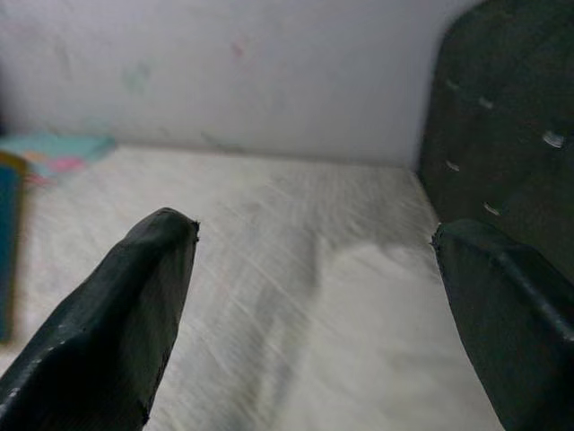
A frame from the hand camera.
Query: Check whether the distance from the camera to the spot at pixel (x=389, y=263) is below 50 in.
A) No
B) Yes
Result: B
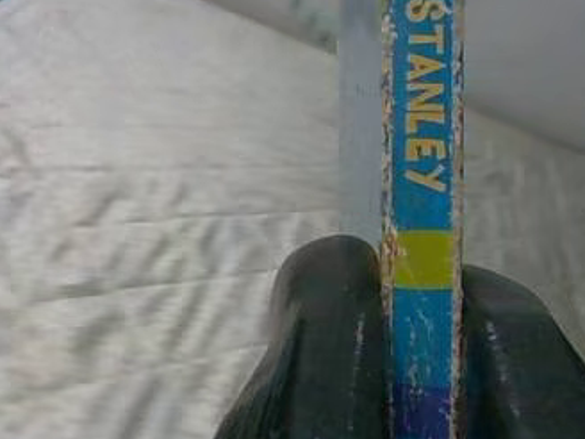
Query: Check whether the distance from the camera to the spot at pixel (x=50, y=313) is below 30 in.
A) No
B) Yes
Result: B
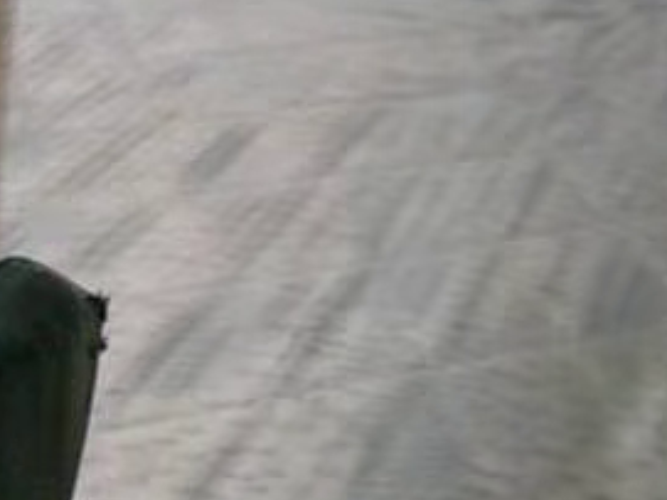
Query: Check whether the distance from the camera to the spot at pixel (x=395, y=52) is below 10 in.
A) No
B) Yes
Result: A
